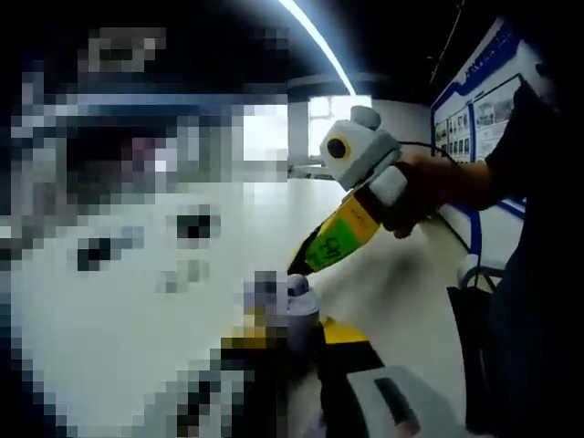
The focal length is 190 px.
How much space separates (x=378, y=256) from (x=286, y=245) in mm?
115

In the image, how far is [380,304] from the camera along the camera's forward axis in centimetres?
14.0

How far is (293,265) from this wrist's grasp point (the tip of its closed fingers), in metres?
0.03

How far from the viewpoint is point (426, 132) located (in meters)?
3.08

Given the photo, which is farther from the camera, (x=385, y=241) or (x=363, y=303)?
(x=385, y=241)

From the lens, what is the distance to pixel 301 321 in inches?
3.36

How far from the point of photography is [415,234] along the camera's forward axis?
27.6 centimetres

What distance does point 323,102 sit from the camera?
146.31 inches

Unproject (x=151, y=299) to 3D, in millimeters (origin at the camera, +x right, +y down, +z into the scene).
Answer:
(-136, 66, 133)

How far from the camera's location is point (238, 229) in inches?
11.67

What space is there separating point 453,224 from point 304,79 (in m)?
4.05

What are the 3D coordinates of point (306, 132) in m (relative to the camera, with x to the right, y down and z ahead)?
(0.200, -2.232, 4.111)

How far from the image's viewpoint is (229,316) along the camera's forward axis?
0.13m

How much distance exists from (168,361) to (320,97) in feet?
15.68

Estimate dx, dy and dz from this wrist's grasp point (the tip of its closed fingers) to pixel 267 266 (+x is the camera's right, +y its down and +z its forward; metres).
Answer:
(-0.029, -0.010, 0.074)

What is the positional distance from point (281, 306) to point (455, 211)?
295.7cm

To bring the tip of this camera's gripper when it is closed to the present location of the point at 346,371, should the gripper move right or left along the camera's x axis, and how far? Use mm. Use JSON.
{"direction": "right", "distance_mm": 21}

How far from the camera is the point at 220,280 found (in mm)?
173

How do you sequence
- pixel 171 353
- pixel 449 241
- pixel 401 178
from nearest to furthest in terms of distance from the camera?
pixel 171 353, pixel 401 178, pixel 449 241

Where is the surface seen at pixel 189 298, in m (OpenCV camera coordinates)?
(-0.096, 0.062, 0.144)

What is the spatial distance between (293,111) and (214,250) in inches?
184.21

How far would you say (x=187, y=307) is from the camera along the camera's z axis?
0.437ft

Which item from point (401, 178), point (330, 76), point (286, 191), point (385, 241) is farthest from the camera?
point (330, 76)

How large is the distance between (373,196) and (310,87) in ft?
15.58

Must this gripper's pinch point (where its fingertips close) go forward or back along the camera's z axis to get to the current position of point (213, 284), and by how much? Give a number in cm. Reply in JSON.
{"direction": "forward", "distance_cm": 4.2}

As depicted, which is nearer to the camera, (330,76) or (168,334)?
(168,334)

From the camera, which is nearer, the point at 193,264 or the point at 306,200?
the point at 193,264
